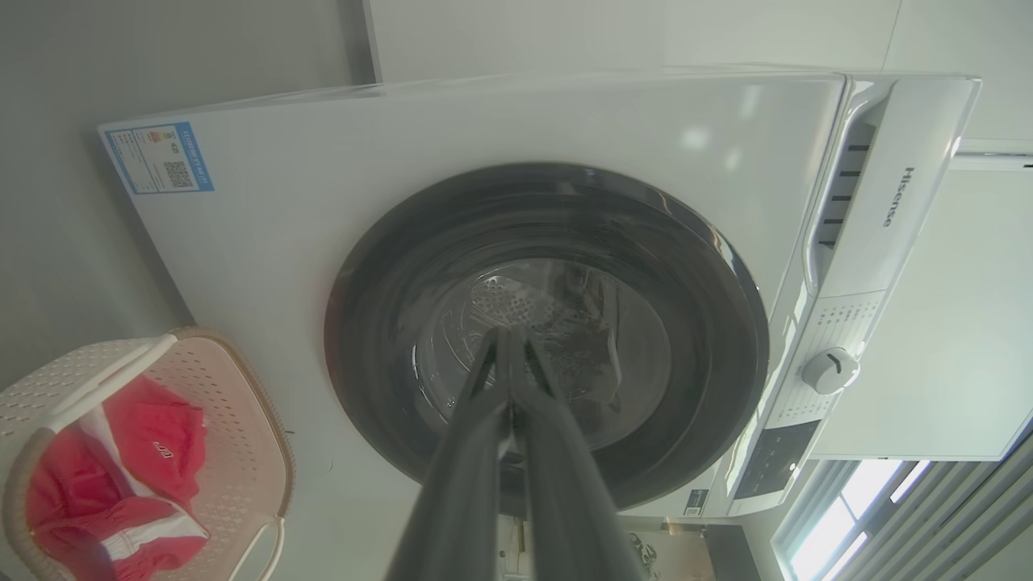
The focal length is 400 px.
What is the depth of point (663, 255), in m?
0.369
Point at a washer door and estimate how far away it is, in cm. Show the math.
Pixel: (404, 258)
Endpoints: (329, 300), (764, 359)
Apparent size = √((764 - 329)² + (359 - 300)²) = 439 px
Physical size ≈ 44.8 cm
Depth = focal length · physical size / apparent size = 400 · 44.8 / 439 = 40.8 cm
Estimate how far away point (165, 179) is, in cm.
40.9
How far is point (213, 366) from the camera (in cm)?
43.8
